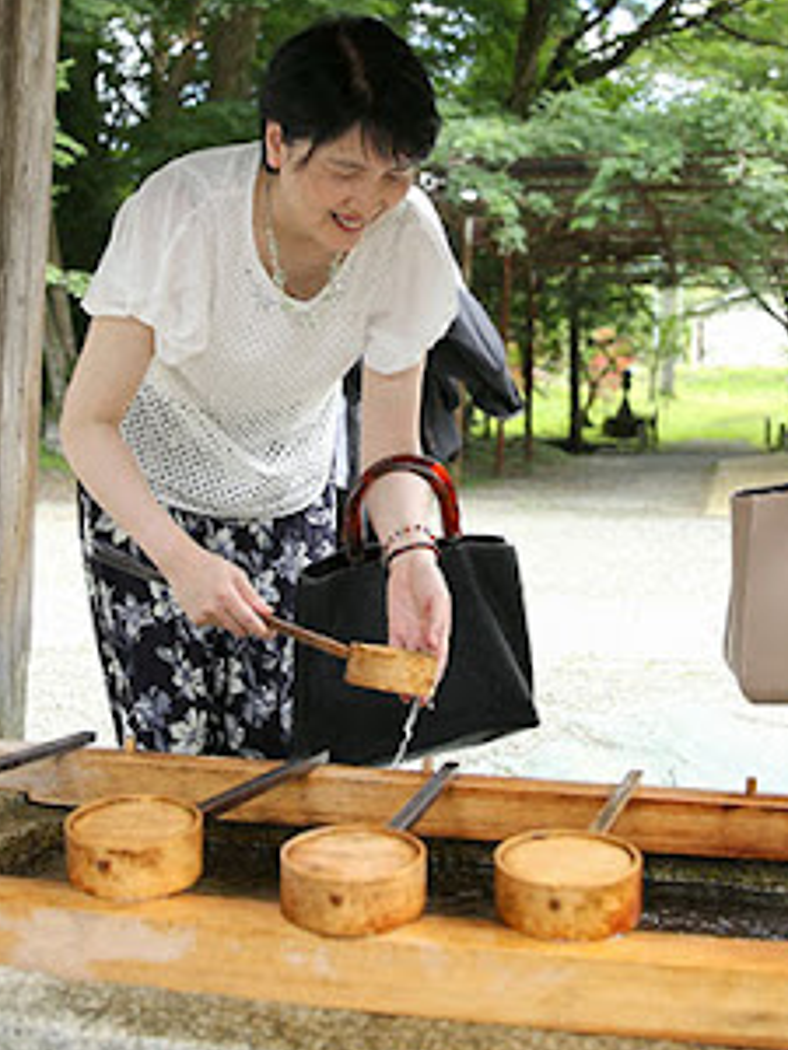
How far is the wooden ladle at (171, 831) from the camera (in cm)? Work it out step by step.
Opposite edges: (67, 817), (320, 765)
True span ≈ 25.7 cm
Span in the image = √((320 - 67)² + (817 - 765)²) = 258 px
Focal length ≈ 1380 px
Distance = focal length × true span / span in the image = 1380 × 25.7 / 258 = 137.5 cm
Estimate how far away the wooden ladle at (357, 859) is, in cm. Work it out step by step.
Opposite edges: (280, 858), (457, 772)
True span ≈ 18.3 cm
Span in the image = √((457 - 280)² + (858 - 772)²) = 197 px
Distance = focal length × true span / span in the image = 1380 × 18.3 / 197 = 128.2 cm
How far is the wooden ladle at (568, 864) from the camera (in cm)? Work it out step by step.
Opposite edges: (624, 776), (624, 934)
True span ≈ 14.6 cm
Span in the image = 934 - 776 = 158 px
Distance = focal length × true span / span in the image = 1380 × 14.6 / 158 = 127.5 cm
